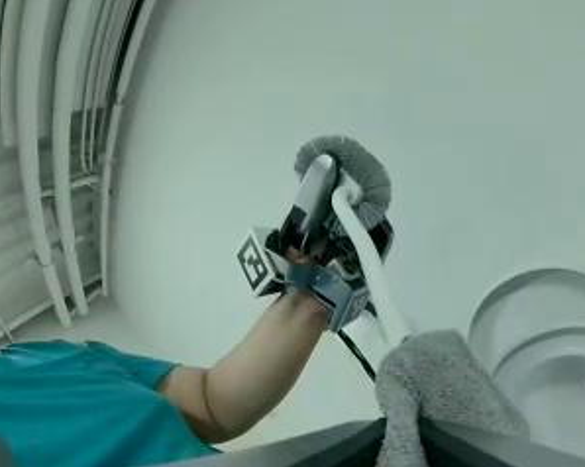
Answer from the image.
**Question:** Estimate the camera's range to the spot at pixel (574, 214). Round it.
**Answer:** Approximately 45 centimetres.

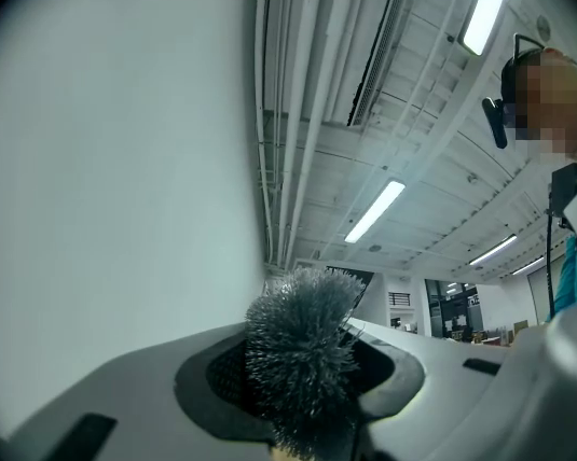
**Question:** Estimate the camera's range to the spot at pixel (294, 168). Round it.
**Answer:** Approximately 173 centimetres.

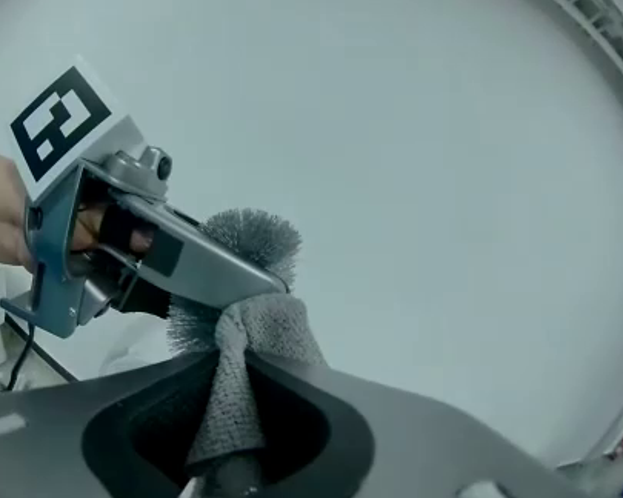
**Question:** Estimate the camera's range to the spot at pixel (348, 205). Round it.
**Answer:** Approximately 61 centimetres.

